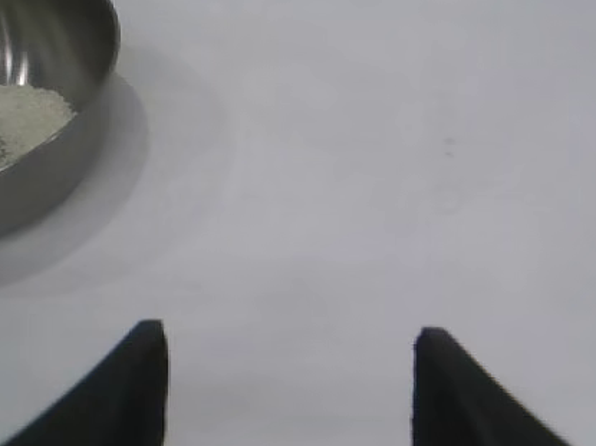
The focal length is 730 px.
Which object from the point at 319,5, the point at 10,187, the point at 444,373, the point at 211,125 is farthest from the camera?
the point at 319,5

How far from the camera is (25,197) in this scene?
0.36m

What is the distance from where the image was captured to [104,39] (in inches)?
15.94

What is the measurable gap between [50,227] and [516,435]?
0.35 m

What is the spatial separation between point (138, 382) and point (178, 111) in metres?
0.37

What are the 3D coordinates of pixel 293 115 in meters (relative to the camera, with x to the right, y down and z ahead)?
(-0.003, -0.067, 0.452)

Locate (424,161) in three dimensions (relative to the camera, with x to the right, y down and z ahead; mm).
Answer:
(73, -36, 426)

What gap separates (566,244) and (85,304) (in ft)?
0.82

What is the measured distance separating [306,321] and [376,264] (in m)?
0.05

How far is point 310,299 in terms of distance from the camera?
37.2 cm

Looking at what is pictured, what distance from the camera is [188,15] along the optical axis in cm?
51.8

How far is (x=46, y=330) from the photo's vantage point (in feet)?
1.20

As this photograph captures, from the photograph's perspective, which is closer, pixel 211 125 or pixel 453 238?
pixel 453 238

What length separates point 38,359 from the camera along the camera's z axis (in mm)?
356

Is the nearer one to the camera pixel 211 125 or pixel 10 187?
pixel 10 187

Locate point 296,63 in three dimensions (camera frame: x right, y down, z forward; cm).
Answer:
(-0.1, -10.6, 48.2)

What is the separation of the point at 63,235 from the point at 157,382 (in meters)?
0.31

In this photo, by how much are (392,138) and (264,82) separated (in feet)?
0.31

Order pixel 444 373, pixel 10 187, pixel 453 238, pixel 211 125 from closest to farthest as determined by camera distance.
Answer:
pixel 444 373, pixel 10 187, pixel 453 238, pixel 211 125

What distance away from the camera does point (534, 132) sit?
440 millimetres

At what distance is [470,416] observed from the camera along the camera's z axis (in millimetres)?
93

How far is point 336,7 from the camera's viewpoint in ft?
1.70
